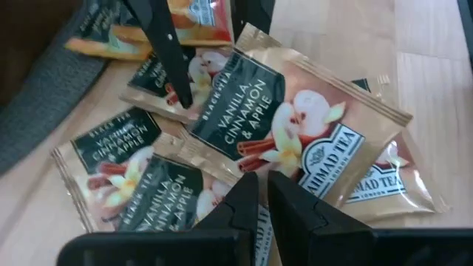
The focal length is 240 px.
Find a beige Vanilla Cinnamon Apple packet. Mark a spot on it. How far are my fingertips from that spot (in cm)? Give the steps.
Where the fingertips would meet: at (260, 177), depth ~ 11.0 cm
Beige Vanilla Cinnamon Apple packet: at (288, 121), depth ~ 10.1 cm
Forward = object depth - fingertip depth = 10.1 - 11.0 = -0.9 cm
Right of the fingertips ~ 1.1 cm
Down from the fingertips ~ -2.5 cm
Distance = sqrt(forward**2 + right**2 + down**2) = sqrt((-0.9)**2 + 1.1**2 + (-2.5)**2) = 2.9 cm
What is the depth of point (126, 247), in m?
0.035
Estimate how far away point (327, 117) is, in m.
0.098
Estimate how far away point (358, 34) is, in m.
0.167
